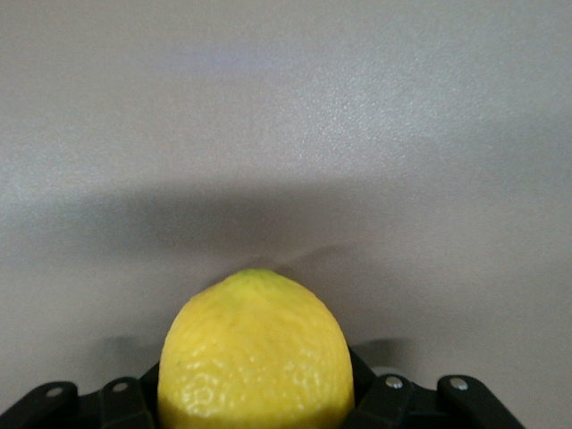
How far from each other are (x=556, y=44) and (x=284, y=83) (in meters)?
0.102

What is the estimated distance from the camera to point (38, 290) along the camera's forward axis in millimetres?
151

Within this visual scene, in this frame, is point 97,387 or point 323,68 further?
point 97,387

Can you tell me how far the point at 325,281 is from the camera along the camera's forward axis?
145 millimetres

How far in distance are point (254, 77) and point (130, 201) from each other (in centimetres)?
7.2

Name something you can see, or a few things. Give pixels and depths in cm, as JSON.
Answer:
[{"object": "lemon", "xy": [256, 353], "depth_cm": 10.0}]

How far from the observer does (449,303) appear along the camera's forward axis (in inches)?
5.69

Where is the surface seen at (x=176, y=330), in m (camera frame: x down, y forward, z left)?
(0.038, 0.115, 0.037)

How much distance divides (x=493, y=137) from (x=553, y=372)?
104mm

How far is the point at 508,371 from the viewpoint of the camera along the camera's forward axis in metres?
0.148

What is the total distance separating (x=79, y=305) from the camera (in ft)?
0.497

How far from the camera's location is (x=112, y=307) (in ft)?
0.496

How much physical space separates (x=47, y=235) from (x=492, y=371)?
0.201 meters

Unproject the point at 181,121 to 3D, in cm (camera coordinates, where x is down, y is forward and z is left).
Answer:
(-3.7, 13.8, 4.2)

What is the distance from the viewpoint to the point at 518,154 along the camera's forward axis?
13.4 cm

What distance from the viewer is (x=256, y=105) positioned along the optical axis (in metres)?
0.136

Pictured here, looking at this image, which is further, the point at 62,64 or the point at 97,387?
the point at 97,387
